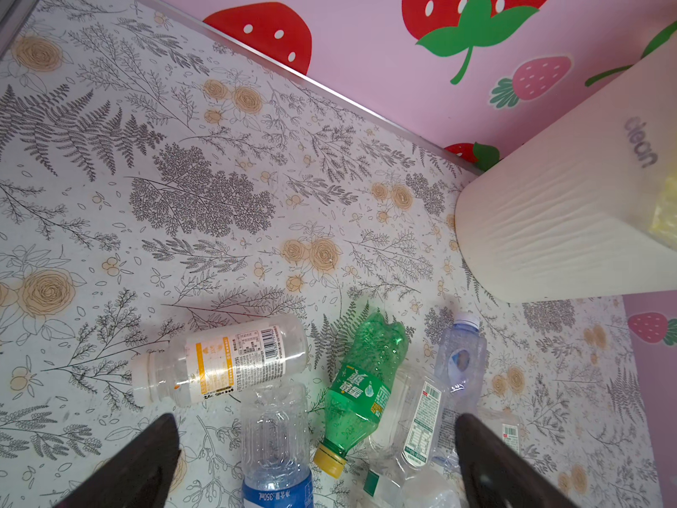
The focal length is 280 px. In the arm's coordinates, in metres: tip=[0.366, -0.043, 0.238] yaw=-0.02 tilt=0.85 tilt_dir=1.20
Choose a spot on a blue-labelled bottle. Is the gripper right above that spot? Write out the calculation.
Blue-labelled bottle: pixel (276, 439)
Where the gripper would land: (241, 391)
Offset right in the picture ≈ 0.031 m
Offset up in the picture ≈ -0.036 m
Picture right, in the arm's axes = (cos(yaw), sin(yaw)) = (cos(-0.02), sin(-0.02)) = (1.000, -0.020)
Picture up, in the arm's axes = (-sin(yaw), cos(yaw)) = (0.020, 1.000)
Move = offset right * picture right + offset up * picture up = 0.031 * (1.000, -0.020) + (-0.036) * (0.020, 1.000) = (0.030, -0.037) m
New position = tip + move = (0.366, -0.043) + (0.030, -0.037) = (0.396, -0.080) m
Length of the move = sqrt(0.030^2 + (-0.037)^2) = 0.048 m
Lined up (within 0.02 m)? 0.048 >= 0.02, so no
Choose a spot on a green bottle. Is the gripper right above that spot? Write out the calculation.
Green bottle: pixel (361, 386)
Where the gripper would land: (241, 391)
Offset right in the picture ≈ 0.117 m
Offset up in the picture ≈ 0.000 m
Picture right, in the arm's axes = (cos(yaw), sin(yaw)) = (cos(-0.02), sin(-0.02)) = (1.000, -0.020)
Picture up, in the arm's axes = (-sin(yaw), cos(yaw)) = (0.020, 1.000)
Move = offset right * picture right + offset up * picture up = 0.117 * (1.000, -0.020) + 0.000 * (0.020, 1.000) = (0.117, -0.002) m
New position = tip + move = (0.366, -0.043) + (0.117, -0.002) = (0.483, -0.045) m
Length of the move = sqrt(0.117^2 + (-0.002)^2) = 0.117 m
Lined up (within 0.02 m)? 0.117 >= 0.02, so no
